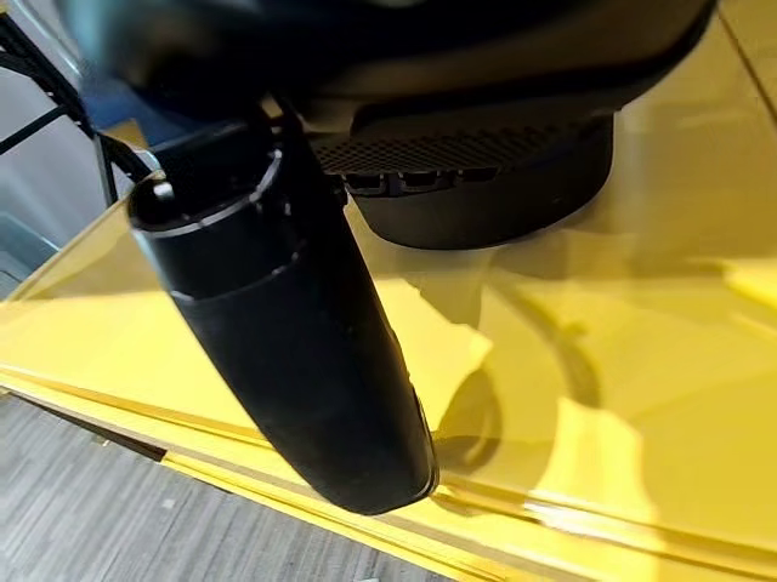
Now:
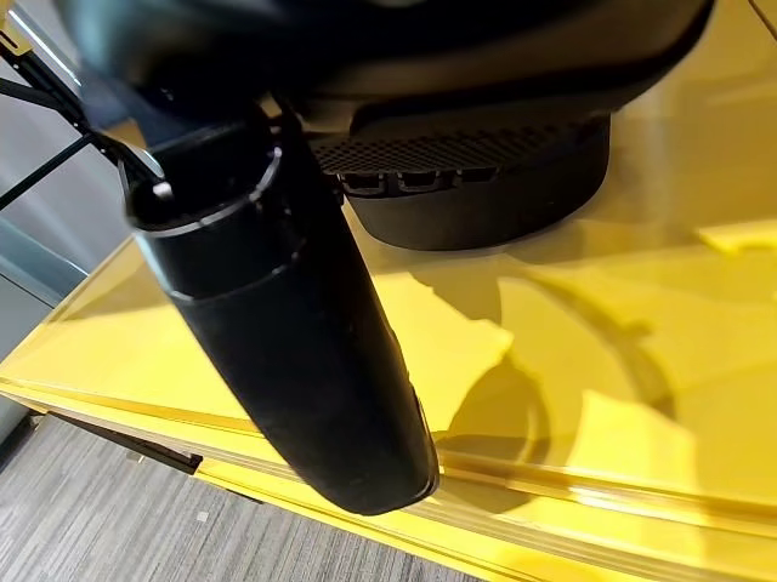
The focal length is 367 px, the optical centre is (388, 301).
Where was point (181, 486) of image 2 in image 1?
[147, 473]
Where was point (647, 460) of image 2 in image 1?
[605, 483]
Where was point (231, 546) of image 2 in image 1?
[196, 534]
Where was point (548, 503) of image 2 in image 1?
[508, 521]
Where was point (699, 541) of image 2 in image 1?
[649, 566]
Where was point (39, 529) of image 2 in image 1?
out of view
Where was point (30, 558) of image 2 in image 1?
out of view
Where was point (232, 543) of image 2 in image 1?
[197, 532]
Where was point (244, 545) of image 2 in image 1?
[210, 533]
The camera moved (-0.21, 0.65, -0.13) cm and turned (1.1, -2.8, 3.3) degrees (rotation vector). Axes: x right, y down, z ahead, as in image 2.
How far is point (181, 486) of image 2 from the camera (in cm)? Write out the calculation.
Match in image 1: (147, 473)
Lens distortion: small
With the camera's turn undone = (147, 473) rotated by (-1.1, 2.8, -3.3) degrees = (180, 489)
Shift in y = 489 - 486 = 3 px, too small to triangulate
Estimated depth ≈ 106.0 cm
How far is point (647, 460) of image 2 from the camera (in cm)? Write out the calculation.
Match in image 1: (605, 483)
Lens distortion: small
With the camera's turn undone = (605, 483) rotated by (-1.1, 2.8, -3.3) degrees = (643, 484)
Shift in y = 484 - 460 = 24 px
Pixels from centre = 484 - 301 = 183 px
Depth = (focal length × move down - pixels from centre × move ahead) / shift = (367 × 0.65 - 183 × (-0.13)) / 24 = (238.55 - (-23.79)) / 24 = 262.34 / 24 = 10.9 cm
